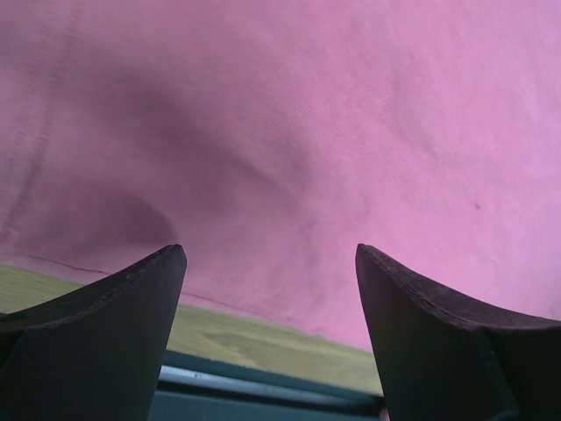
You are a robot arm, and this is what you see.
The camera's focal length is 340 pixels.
the metal rail at [254, 381] L/R:
left
the metal rail at [254, 381] depth:
23 centimetres
